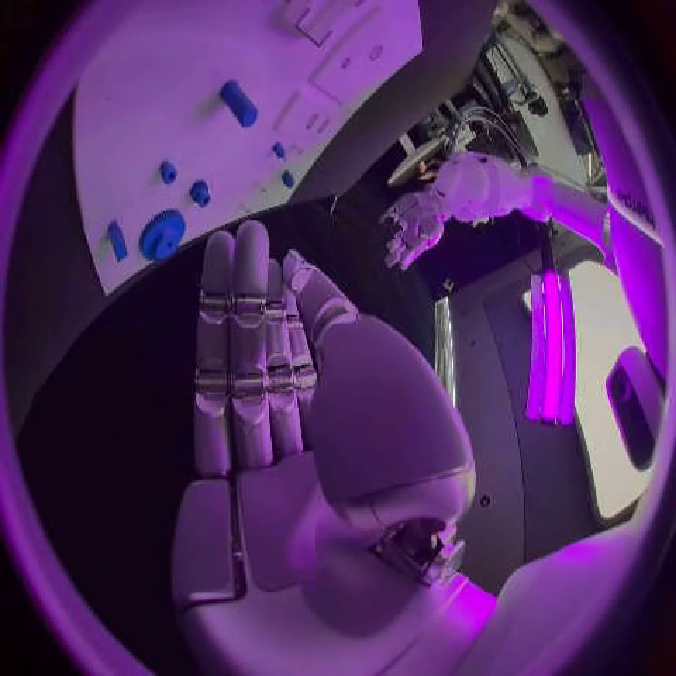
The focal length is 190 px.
Q1. Compare the surface at (445, 335) with the surface at (464, 413): which one is closer to the camera?
A1. the surface at (464, 413)

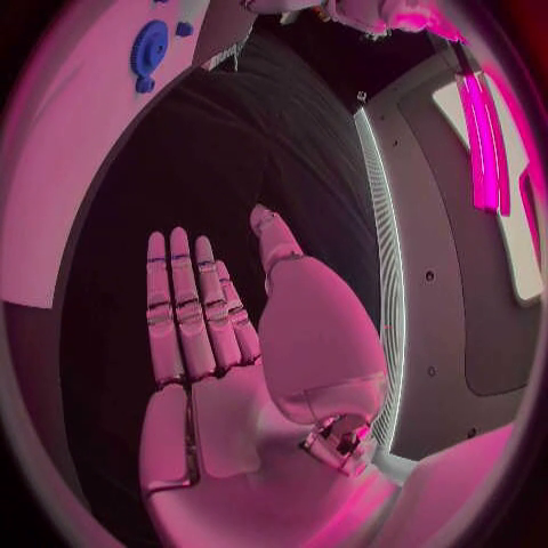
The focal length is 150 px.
Q2. Compare the surface at (210, 226) with the surface at (376, 214): which one is closer to the camera?
A2. the surface at (210, 226)

